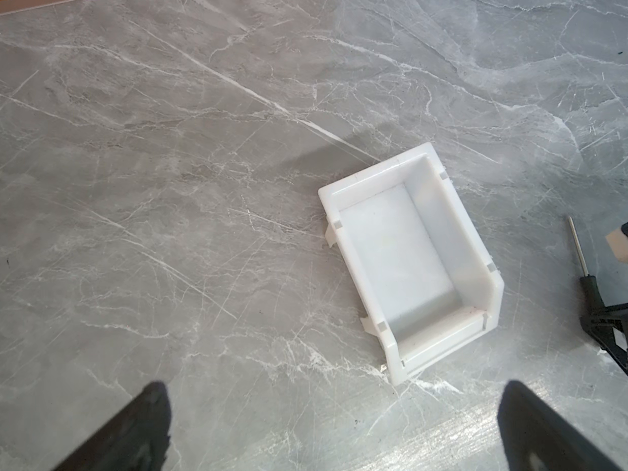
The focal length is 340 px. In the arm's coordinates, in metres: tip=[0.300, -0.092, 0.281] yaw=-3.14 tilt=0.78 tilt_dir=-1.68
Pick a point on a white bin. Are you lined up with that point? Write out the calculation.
White bin: at (425, 274)
Going straight down, the gripper lands at: (316, 343)
Error right in the picture ~ 0.117 m
Error up in the picture ~ 0.065 m
Picture right, in the arm's axes = (cos(yaw), sin(yaw)) = (cos(-3.14), sin(-3.14)) = (-1.000, -0.002)
Picture up, in the arm's axes = (-sin(yaw), cos(yaw)) = (0.002, -1.000)
Move = error right * picture right + error up * picture up = 0.117 * (-1.000, -0.002) + 0.065 * (0.002, -1.000) = (-0.117, -0.065) m
New position = tip + move = (0.300, -0.092) + (-0.117, -0.065) = (0.183, -0.157) m
Distance to move = sqrt((-0.117)**2 + (-0.065)**2) = 0.134 m
Lined up (within 0.02 m)? 0.134 >= 0.02, so no
